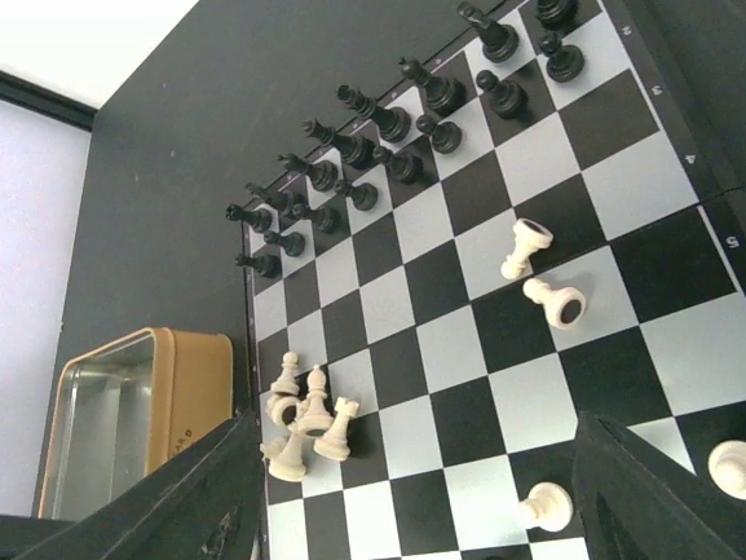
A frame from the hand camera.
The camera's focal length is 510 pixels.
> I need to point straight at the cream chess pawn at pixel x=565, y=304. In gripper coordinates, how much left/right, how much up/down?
right by 5.4 cm and down by 2.0 cm
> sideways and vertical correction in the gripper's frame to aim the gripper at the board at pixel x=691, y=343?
right by 9.0 cm and down by 2.2 cm
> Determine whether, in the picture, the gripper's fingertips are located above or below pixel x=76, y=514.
above
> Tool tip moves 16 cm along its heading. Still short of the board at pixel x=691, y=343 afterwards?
nope
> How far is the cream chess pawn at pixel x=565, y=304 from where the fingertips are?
10.6 cm
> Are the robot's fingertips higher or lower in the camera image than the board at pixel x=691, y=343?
lower
